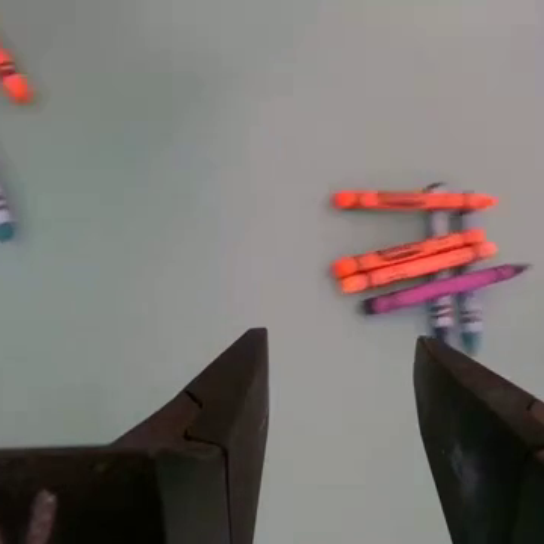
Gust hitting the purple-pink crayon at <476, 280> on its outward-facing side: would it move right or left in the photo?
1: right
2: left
2
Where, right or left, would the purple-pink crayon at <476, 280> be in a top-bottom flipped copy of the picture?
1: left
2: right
2
